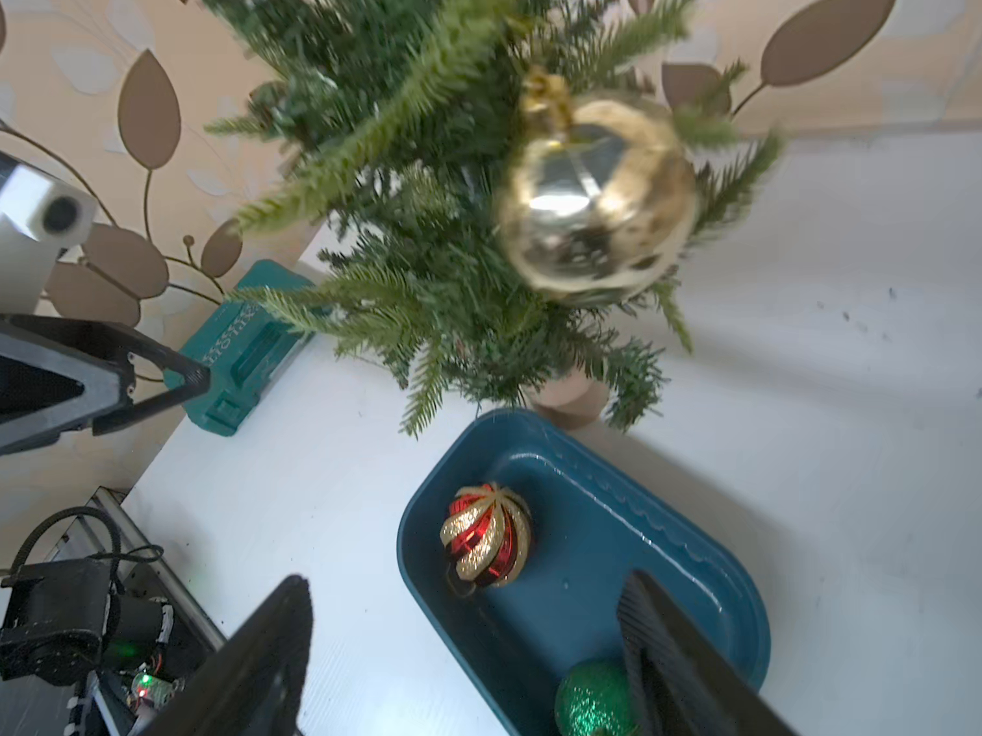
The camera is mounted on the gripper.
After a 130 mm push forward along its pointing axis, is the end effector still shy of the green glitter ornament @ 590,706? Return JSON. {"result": false}
